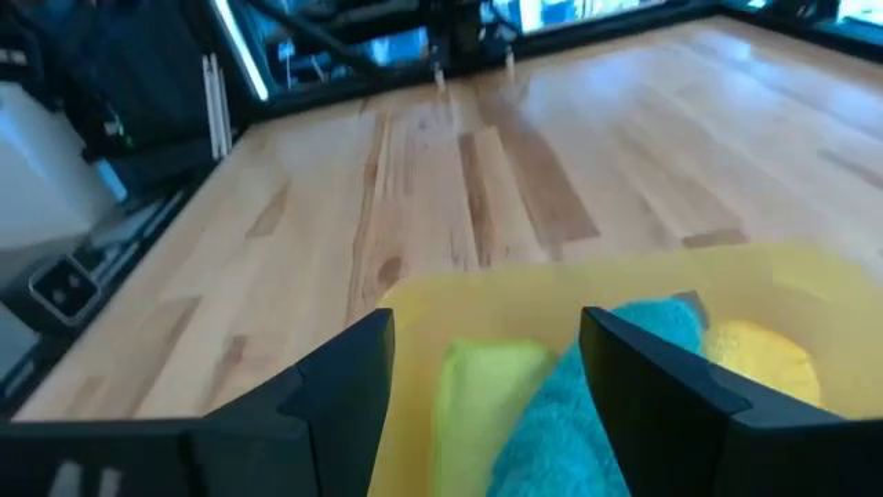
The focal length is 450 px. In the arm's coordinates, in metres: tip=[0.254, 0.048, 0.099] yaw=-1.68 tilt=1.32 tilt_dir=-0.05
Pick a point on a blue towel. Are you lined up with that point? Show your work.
Blue towel: at (545, 435)
Spot straight below the gripper: (519, 474)
Offset right in the picture ≈ 0.011 m
Offset up in the picture ≈ 0.012 m
Picture right, in the arm's axes = (cos(yaw), sin(yaw)) = (cos(-1.68), sin(-1.68)) = (-0.109, -0.994)
Picture up, in the arm's axes = (-sin(yaw), cos(yaw)) = (0.994, -0.109)
Move = offset right * picture right + offset up * picture up = 0.011 * (-0.109, -0.994) + 0.012 * (0.994, -0.109) = (0.011, -0.012) m
Target = tip + move = (0.254, 0.048) + (0.011, -0.012) = (0.265, 0.036) m
Distance to move = sqrt(0.011^2 + (-0.012)^2) = 0.016 m
Lined up (within 0.02 m)? 0.016 < 0.02, so yes
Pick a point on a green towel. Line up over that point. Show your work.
Green towel: at (476, 402)
Spot straight below the gripper: (519, 474)
Offset right in the picture ≈ -0.014 m
Offset up in the picture ≈ 0.039 m
Picture right, in the arm's axes = (cos(yaw), sin(yaw)) = (cos(-1.68), sin(-1.68)) = (-0.109, -0.994)
Picture up, in the arm's axes = (-sin(yaw), cos(yaw)) = (0.994, -0.109)
Move = offset right * picture right + offset up * picture up = -0.014 * (-0.109, -0.994) + 0.039 * (0.994, -0.109) = (0.040, 0.010) m
Target = tip + move = (0.254, 0.048) + (0.040, 0.010) = (0.294, 0.058) m
Distance to move = sqrt(0.040^2 + 0.010^2) = 0.041 m
Lined up before the move (within 0.02 m)? 0.041 >= 0.02, so no
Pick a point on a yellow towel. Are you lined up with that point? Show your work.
Yellow towel: at (759, 361)
Spot straight below the gripper: (519, 474)
Offset right in the picture ≈ 0.105 m
Offset up in the picture ≈ 0.049 m
Picture right, in the arm's axes = (cos(yaw), sin(yaw)) = (cos(-1.68), sin(-1.68)) = (-0.109, -0.994)
Picture up, in the arm's axes = (-sin(yaw), cos(yaw)) = (0.994, -0.109)
Move = offset right * picture right + offset up * picture up = 0.105 * (-0.109, -0.994) + 0.049 * (0.994, -0.109) = (0.037, -0.110) m
Target = tip + move = (0.254, 0.048) + (0.037, -0.110) = (0.291, -0.062) m
Distance to move = sqrt(0.037^2 + (-0.110)^2) = 0.116 m
Lined up (within 0.02 m)? 0.116 >= 0.02, so no
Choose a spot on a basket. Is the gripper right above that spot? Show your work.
Basket: at (552, 274)
Spot straight below the gripper: (519, 474)
Offset right in the picture ≈ 0.030 m
Offset up in the picture ≈ 0.103 m
Picture right, in the arm's axes = (cos(yaw), sin(yaw)) = (cos(-1.68), sin(-1.68)) = (-0.109, -0.994)
Picture up, in the arm's axes = (-sin(yaw), cos(yaw)) = (0.994, -0.109)
Move = offset right * picture right + offset up * picture up = 0.030 * (-0.109, -0.994) + 0.103 * (0.994, -0.109) = (0.099, -0.041) m
Target = tip + move = (0.254, 0.048) + (0.099, -0.041) = (0.353, 0.007) m
Distance to move = sqrt(0.099^2 + (-0.041)^2) = 0.107 m
Lined up (within 0.02 m)? 0.107 >= 0.02, so no
